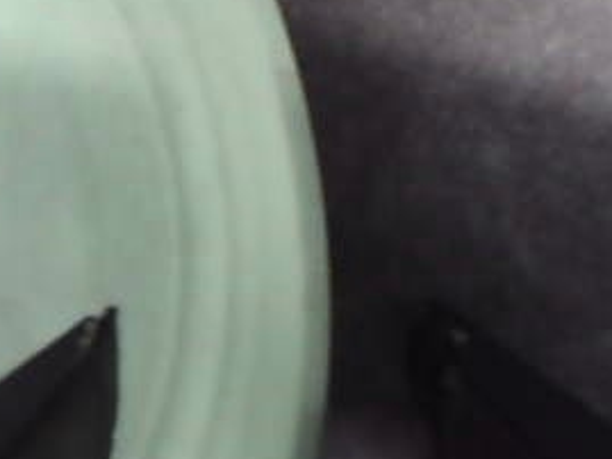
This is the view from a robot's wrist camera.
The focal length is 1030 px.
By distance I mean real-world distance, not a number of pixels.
the point at (324,114) → the point at (185,14) length	0.9 in.
the point at (269,235) depth from viewpoint	4.8 in.
the point at (28,87) observed depth	5.4 in.
the point at (324,114) distance from viewpoint	5.2 in.
measured distance the point at (553,323) to the point at (269,235)	1.4 in.
the point at (412,453) ↔ the point at (28,87) distance	2.8 in.
the point at (553,323) distance to camera	5.0 in.
